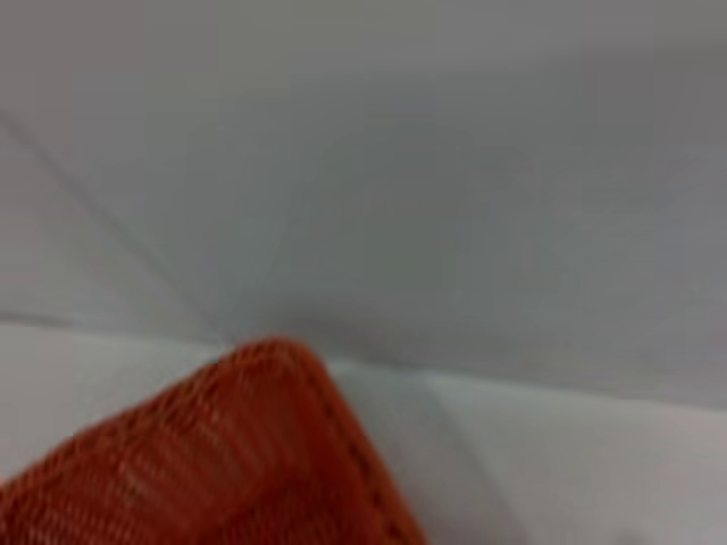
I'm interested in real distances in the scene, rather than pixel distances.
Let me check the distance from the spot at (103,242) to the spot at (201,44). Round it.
Around 0.20 m, point to point.
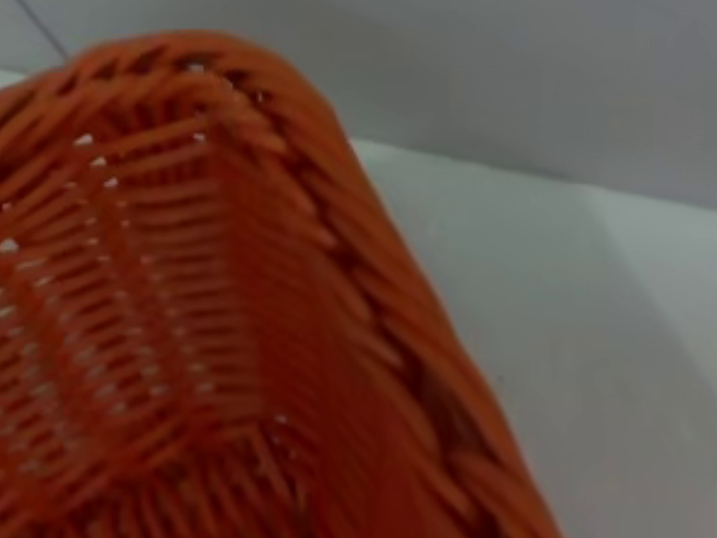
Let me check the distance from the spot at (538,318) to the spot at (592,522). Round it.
Around 0.05 m, point to point.
